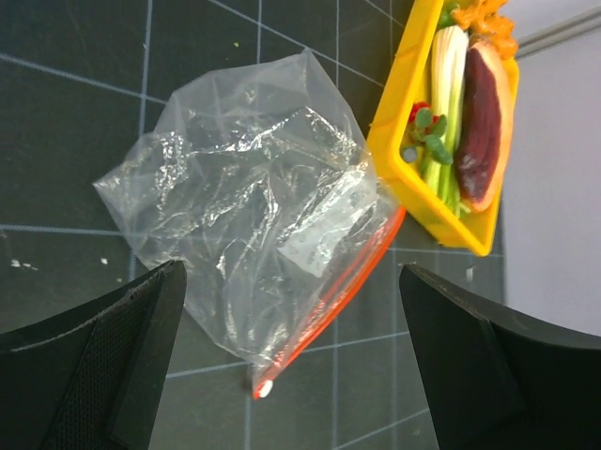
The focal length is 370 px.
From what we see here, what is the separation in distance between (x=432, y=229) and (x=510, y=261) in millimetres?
334

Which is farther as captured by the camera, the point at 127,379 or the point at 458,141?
the point at 458,141

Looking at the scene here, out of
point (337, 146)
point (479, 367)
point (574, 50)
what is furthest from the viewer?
point (574, 50)

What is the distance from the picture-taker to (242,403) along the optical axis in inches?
12.63

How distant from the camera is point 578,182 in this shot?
0.66m

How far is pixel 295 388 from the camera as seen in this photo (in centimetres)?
35.9

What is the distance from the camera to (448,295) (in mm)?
104

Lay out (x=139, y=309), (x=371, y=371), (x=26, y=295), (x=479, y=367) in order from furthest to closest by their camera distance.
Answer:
(x=371, y=371)
(x=26, y=295)
(x=139, y=309)
(x=479, y=367)

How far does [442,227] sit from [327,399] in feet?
0.86

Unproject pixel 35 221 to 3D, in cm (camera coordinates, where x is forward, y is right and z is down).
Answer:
(23.5, -17.1, -0.3)

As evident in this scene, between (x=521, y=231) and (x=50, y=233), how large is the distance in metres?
0.77

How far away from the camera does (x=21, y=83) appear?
9.25 inches

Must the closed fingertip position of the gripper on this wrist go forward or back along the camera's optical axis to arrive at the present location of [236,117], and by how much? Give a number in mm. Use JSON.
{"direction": "forward", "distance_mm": 118}

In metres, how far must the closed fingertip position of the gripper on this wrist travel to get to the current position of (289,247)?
0.19

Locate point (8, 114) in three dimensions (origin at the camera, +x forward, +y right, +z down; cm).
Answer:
(23.0, -18.4, -7.1)

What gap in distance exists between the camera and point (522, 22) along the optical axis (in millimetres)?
687

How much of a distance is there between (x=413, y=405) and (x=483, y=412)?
1.483 feet

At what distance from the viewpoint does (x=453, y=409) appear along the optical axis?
10.1cm

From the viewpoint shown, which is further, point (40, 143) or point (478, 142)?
point (478, 142)

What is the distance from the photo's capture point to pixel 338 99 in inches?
12.34

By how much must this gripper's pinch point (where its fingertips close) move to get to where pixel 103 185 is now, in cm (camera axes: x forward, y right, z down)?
(8.9, -12.5, -4.6)

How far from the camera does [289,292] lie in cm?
34.7

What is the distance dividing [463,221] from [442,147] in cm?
13.1

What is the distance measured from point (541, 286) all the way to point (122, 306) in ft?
2.57

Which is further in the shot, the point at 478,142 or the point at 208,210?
the point at 478,142

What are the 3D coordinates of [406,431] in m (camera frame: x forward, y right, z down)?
(0.468, 0.134, 0.262)

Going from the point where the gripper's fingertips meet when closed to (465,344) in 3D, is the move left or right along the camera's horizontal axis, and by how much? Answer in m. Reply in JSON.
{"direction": "right", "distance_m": 0.045}
